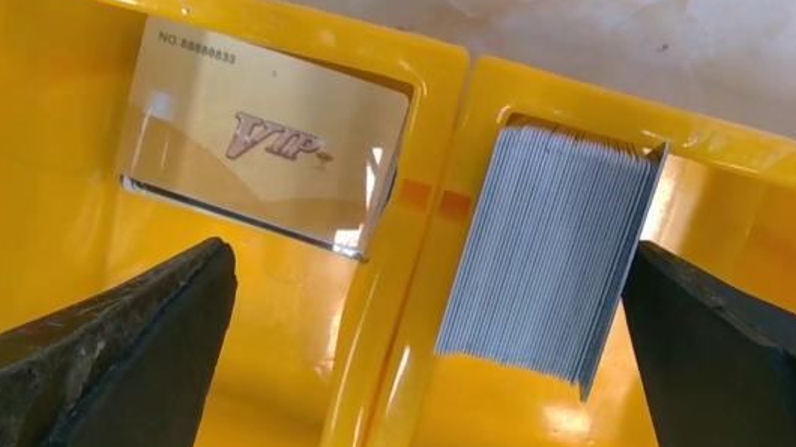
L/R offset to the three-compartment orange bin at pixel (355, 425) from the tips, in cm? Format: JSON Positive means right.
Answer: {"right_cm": -1.9}
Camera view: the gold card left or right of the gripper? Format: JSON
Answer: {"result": "left"}
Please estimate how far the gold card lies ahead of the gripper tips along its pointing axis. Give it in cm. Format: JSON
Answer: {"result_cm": 5.8}
